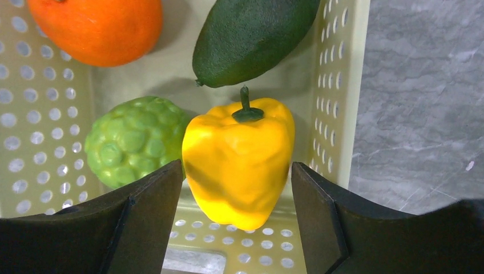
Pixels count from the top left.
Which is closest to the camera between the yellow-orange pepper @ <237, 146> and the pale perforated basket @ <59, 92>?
the yellow-orange pepper

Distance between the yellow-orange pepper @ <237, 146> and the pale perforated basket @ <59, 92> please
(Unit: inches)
5.9 in

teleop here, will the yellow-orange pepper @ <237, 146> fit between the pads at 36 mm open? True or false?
false

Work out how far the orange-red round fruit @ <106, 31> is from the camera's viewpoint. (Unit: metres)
0.141 m

